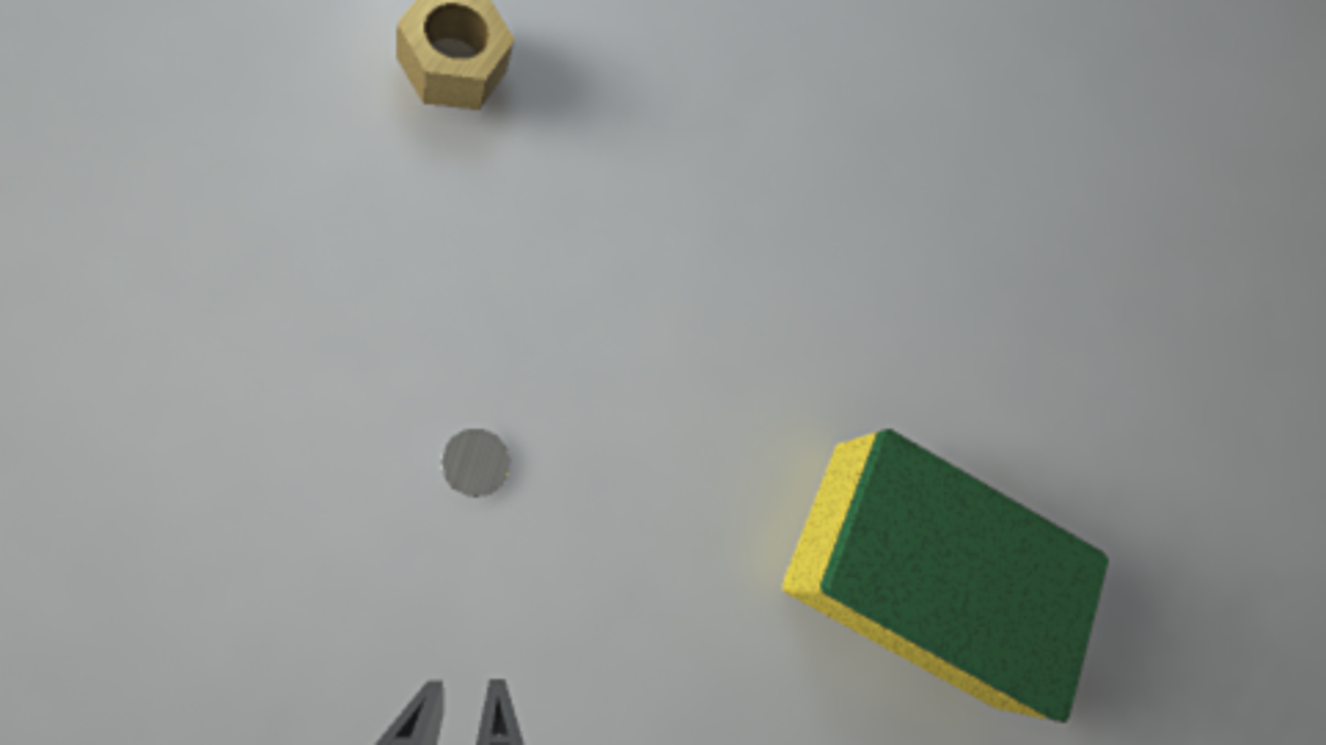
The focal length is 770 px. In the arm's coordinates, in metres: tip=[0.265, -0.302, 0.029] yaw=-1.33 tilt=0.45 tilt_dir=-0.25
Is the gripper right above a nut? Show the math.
Nut: at (460, 26)
Going straight down, the gripper lands at: (433, 649)
Offset right in the picture ≈ 0.007 m
Offset up in the picture ≈ 0.237 m
Picture right, in the arm's axes = (cos(yaw), sin(yaw)) = (cos(-1.33), sin(-1.33)) = (0.238, -0.971)
Picture up, in the arm's axes = (-sin(yaw), cos(yaw)) = (0.971, 0.238)
Move = offset right * picture right + offset up * picture up = 0.007 * (0.238, -0.971) + 0.237 * (0.971, 0.238) = (0.232, 0.050) m
Goal = tip + move = (0.265, -0.302) + (0.232, 0.050) = (0.497, -0.252) m
Distance to move = sqrt(0.232^2 + 0.050^2) = 0.237 m
Lined up (within 0.02 m)? 0.237 >= 0.02, so no
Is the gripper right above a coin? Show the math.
Coin: at (474, 463)
Going straight down, the gripper lands at: (433, 649)
Offset right in the picture ≈ 0.013 m
Offset up in the picture ≈ 0.063 m
Picture right, in the arm's axes = (cos(yaw), sin(yaw)) = (cos(-1.33), sin(-1.33)) = (0.238, -0.971)
Picture up, in the arm's axes = (-sin(yaw), cos(yaw)) = (0.971, 0.238)
Move = offset right * picture right + offset up * picture up = 0.013 * (0.238, -0.971) + 0.063 * (0.971, 0.238) = (0.064, 0.002) m
Goal = tip + move = (0.265, -0.302) + (0.064, 0.002) = (0.329, -0.300) m
Distance to move = sqrt(0.064^2 + 0.002^2) = 0.064 m
Lined up (within 0.02 m)? 0.064 >= 0.02, so no
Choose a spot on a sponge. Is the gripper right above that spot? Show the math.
Sponge: at (950, 575)
Going straight down, the gripper lands at: (433, 649)
Offset right in the picture ≈ 0.177 m
Offset up in the picture ≈ 0.020 m
Picture right, in the arm's axes = (cos(yaw), sin(yaw)) = (cos(-1.33), sin(-1.33)) = (0.238, -0.971)
Picture up, in the arm's axes = (-sin(yaw), cos(yaw)) = (0.971, 0.238)
Move = offset right * picture right + offset up * picture up = 0.177 * (0.238, -0.971) + 0.020 * (0.971, 0.238) = (0.062, -0.167) m
Goal = tip + move = (0.265, -0.302) + (0.062, -0.167) = (0.327, -0.469) m
Distance to move = sqrt(0.062^2 + (-0.167)^2) = 0.178 m
Lined up (within 0.02 m)? 0.178 >= 0.02, so no
